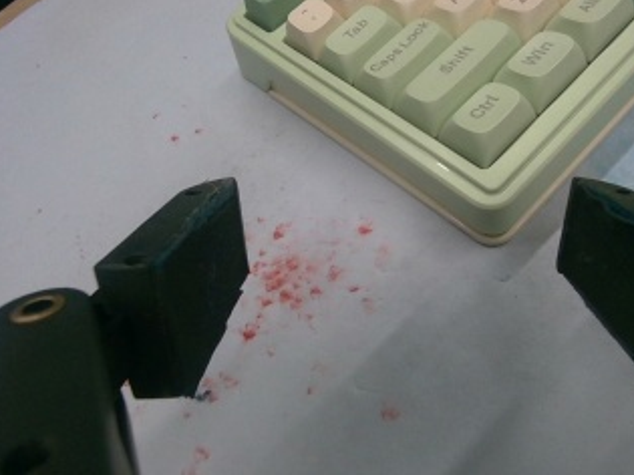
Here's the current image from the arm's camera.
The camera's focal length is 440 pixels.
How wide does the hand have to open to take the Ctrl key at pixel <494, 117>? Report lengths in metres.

0.022

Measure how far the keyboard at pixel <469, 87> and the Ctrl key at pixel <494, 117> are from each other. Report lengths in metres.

0.016

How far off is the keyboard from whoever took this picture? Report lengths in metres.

0.127

